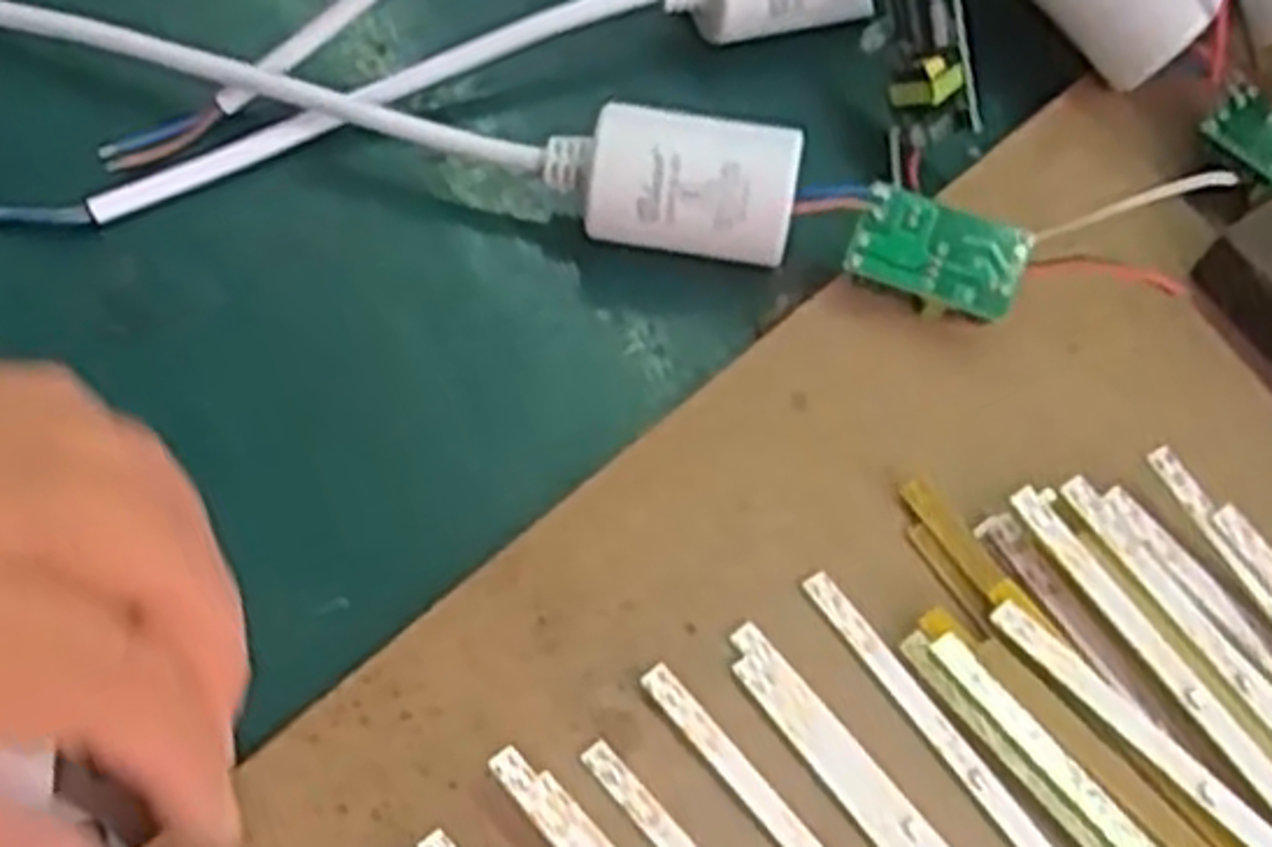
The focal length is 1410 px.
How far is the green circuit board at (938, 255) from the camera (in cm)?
29.8
